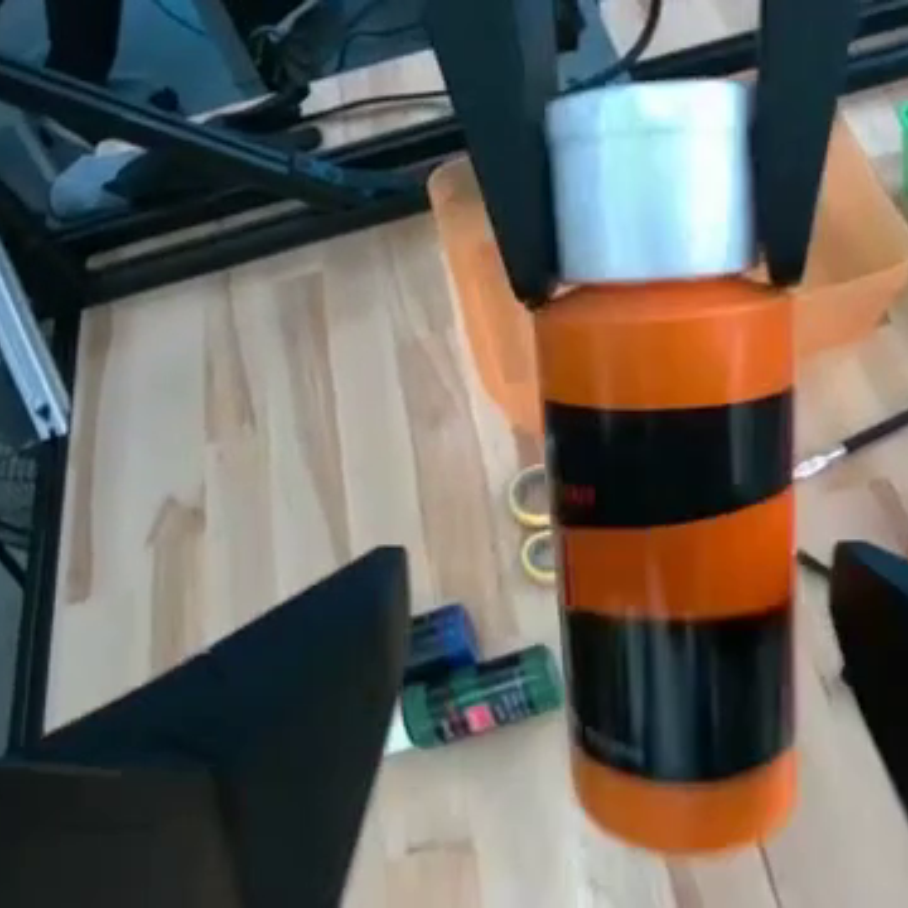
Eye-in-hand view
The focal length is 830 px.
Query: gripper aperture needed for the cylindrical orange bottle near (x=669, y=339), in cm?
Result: Roughly 3.0 cm
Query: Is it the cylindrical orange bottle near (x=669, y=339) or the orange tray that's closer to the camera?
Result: The cylindrical orange bottle
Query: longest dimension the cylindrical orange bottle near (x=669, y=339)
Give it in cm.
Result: Roughly 9.6 cm
